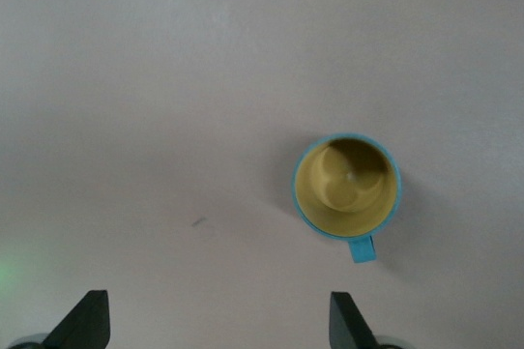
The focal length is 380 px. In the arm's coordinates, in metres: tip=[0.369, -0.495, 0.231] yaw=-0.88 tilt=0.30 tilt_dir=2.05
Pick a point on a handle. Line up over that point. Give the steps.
Handle: pixel (363, 251)
Spot straight below the gripper: (299, 222)
Offset right in the image ~ 0.063 m
Offset up in the image ~ -0.007 m
Image right, in the arm's axes = (cos(yaw), sin(yaw)) = (cos(-0.88), sin(-0.88)) = (0.637, -0.771)
Image up, in the arm's axes = (-sin(yaw), cos(yaw)) = (0.771, 0.637)
Move = offset right * image right + offset up * image up = 0.063 * (0.637, -0.771) + (-0.007) * (0.771, 0.637) = (0.035, -0.053) m
New position = tip + move = (0.369, -0.495) + (0.035, -0.053) = (0.404, -0.548) m
Length of the move = sqrt(0.035**2 + (-0.053)**2) = 0.064 m
Lined up to begin with (within 0.02 m)? 0.064 >= 0.02, so no
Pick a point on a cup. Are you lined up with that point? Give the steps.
Cup: pixel (346, 184)
Spot straight below the gripper: (299, 222)
Offset right in the image ~ 0.049 m
Offset up in the image ~ 0.041 m
Image right, in the arm's axes = (cos(yaw), sin(yaw)) = (cos(-0.88), sin(-0.88)) = (0.637, -0.771)
Image up, in the arm's axes = (-sin(yaw), cos(yaw)) = (0.771, 0.637)
Move = offset right * image right + offset up * image up = 0.049 * (0.637, -0.771) + 0.041 * (0.771, 0.637) = (0.063, -0.012) m
New position = tip + move = (0.369, -0.495) + (0.063, -0.012) = (0.432, -0.507) m
Length of the move = sqrt(0.063**2 + (-0.012)**2) = 0.064 m
Lined up (within 0.02 m)? 0.064 >= 0.02, so no
